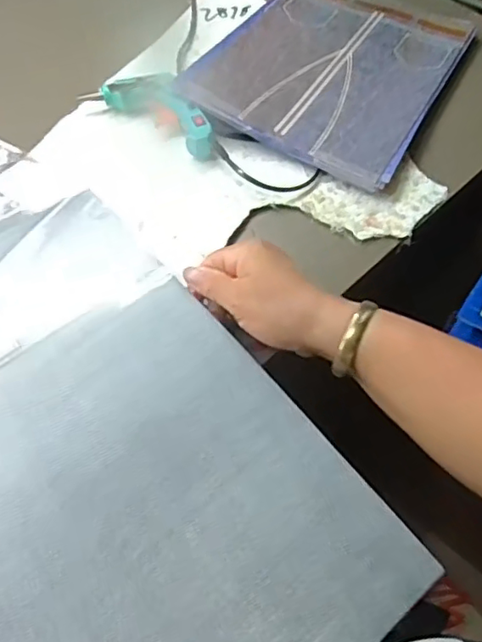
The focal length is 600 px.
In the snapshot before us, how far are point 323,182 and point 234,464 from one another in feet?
0.934

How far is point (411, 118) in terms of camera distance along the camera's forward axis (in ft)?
1.866

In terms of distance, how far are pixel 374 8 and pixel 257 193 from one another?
320 millimetres

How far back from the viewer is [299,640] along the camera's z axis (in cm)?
35.6

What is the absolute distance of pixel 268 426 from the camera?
0.406m

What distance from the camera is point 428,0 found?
2.331 ft

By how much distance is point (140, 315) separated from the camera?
42.7 centimetres

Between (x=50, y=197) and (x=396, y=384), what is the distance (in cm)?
33.4

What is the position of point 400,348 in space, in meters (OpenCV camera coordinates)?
(0.100, 0.018, 0.377)

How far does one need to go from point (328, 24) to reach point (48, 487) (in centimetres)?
56.8

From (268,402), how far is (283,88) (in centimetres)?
34.3

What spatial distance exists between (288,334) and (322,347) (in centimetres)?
2.4

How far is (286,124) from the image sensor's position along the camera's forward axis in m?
0.568

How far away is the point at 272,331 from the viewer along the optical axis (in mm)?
407

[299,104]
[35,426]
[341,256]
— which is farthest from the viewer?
[299,104]

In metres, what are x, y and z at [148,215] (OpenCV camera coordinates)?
(-0.081, -0.092, 0.523)

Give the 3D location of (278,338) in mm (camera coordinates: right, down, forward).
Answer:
(26, 12, 408)

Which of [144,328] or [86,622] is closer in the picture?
[86,622]

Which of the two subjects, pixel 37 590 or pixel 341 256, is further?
pixel 341 256

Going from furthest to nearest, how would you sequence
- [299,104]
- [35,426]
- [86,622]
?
[299,104] → [35,426] → [86,622]

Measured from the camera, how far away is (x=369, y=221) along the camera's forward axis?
53.4 cm

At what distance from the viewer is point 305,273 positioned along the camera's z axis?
1.693ft
